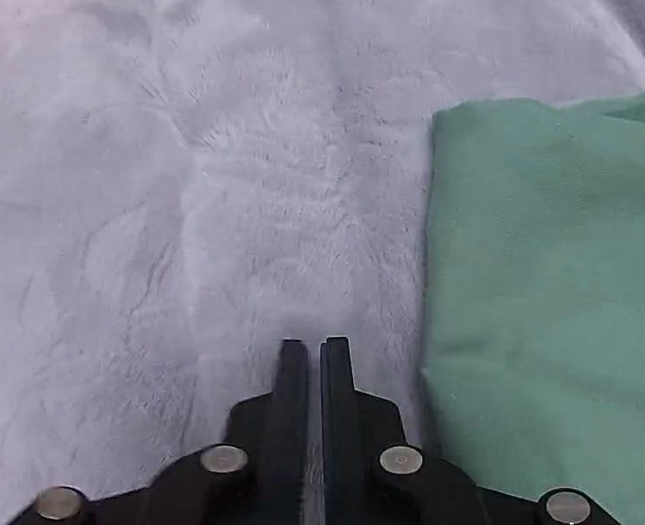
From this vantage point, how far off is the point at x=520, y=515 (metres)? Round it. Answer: ~0.07 m.
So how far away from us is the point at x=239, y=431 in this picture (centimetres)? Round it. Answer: ~9 cm.
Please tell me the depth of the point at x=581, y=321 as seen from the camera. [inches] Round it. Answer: ~5 in.
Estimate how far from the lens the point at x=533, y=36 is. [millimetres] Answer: ~156 mm.
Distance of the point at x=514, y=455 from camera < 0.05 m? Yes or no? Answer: No.
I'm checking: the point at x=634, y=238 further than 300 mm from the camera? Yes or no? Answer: No.
